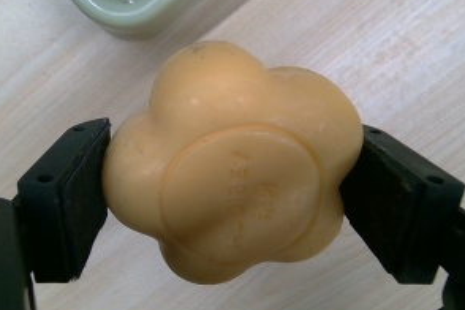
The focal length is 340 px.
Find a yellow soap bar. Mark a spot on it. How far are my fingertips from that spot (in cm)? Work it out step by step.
Where the fingertips would meet: pixel (230, 150), depth ≈ 11.2 cm
Yellow soap bar: pixel (230, 160), depth ≈ 7.5 cm
Ahead = object depth - fingertip depth = 7.5 - 11.2 = -3.7 cm
Right of the fingertips ≈ -0.3 cm
Down from the fingertips ≈ 0.2 cm
Straight-line distance = sqrt(ahead^2 + right^2 + down^2) = sqrt((-3.7)^2 + (-0.3)^2 + 0.2^2) = 3.7 cm
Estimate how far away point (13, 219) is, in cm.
6.7
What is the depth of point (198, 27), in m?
0.151
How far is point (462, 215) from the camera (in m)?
0.072
